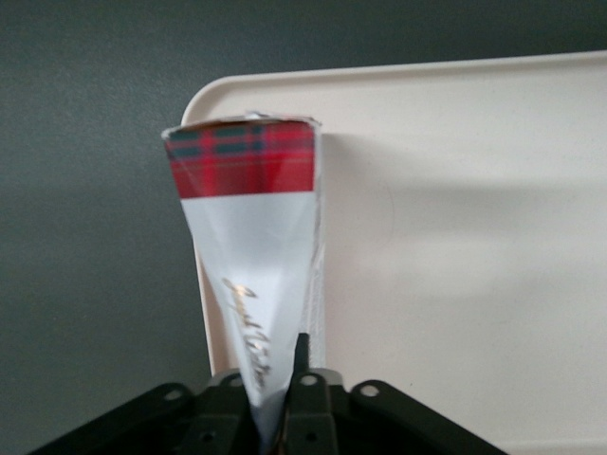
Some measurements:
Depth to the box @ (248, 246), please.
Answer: 11.6 centimetres.
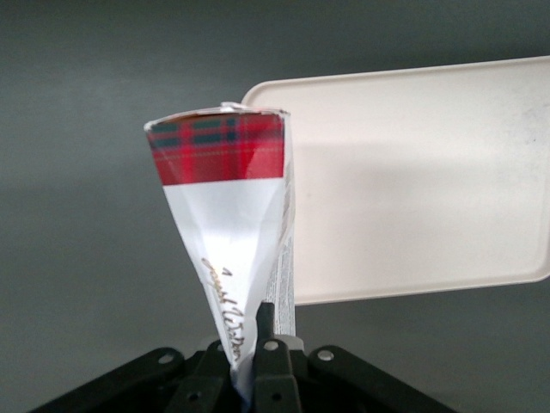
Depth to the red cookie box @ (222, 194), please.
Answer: 10.1 centimetres.
